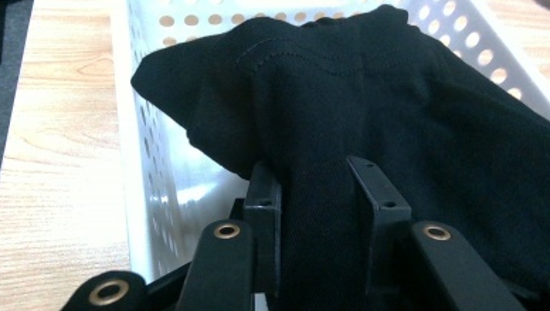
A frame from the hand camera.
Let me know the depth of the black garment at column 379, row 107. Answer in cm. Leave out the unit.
13.4

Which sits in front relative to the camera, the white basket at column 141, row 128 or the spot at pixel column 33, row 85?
white basket at column 141, row 128

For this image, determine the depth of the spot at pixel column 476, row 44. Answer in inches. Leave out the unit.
7.5

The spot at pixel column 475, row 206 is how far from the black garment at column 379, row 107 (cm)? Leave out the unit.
5.4

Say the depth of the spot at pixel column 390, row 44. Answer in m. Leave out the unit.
0.146

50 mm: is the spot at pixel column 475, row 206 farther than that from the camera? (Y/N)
Y

